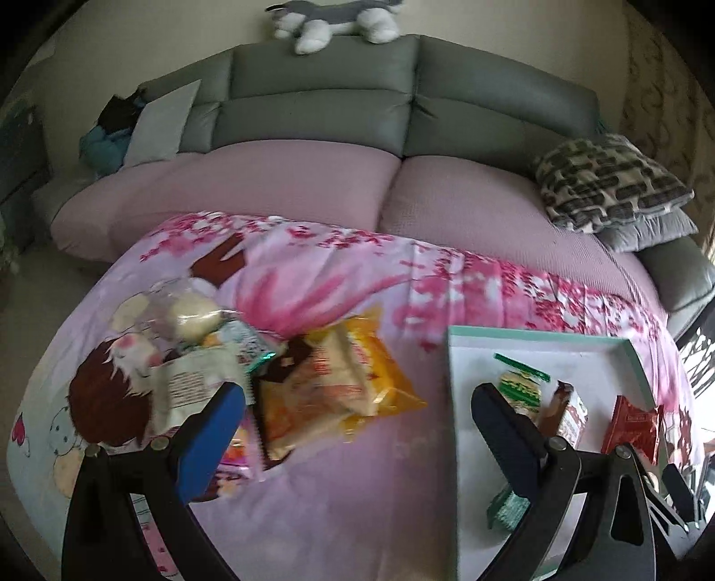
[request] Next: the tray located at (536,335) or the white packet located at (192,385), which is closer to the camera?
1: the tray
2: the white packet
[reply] 2: the white packet
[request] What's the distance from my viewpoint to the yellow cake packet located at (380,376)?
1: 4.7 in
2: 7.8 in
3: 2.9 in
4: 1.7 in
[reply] 2: 7.8 in
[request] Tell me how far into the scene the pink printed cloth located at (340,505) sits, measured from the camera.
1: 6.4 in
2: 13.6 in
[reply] 1: 6.4 in
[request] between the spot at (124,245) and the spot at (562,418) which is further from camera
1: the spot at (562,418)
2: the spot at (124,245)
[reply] 2: the spot at (124,245)
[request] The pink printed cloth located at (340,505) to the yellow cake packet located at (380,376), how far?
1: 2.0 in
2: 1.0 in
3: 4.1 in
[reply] 3: 4.1 in
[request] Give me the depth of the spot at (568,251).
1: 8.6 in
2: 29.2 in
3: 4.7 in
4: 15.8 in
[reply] 4: 15.8 in
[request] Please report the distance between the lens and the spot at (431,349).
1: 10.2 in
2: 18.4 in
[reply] 1: 10.2 in
